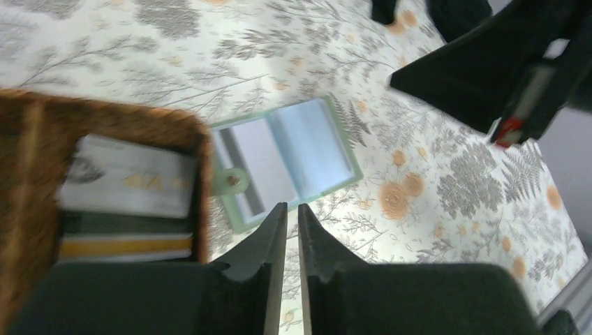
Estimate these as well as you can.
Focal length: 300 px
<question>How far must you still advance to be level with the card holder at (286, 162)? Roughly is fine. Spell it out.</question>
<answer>one hundred nineteen millimetres</answer>
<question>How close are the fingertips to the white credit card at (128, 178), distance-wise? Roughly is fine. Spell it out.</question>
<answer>one hundred fifty-three millimetres</answer>
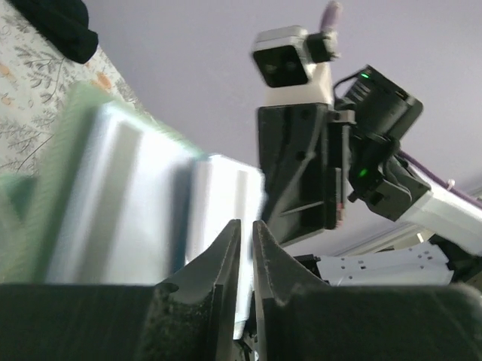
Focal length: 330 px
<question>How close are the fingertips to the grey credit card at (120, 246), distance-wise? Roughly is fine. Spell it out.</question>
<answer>fifty-five millimetres</answer>
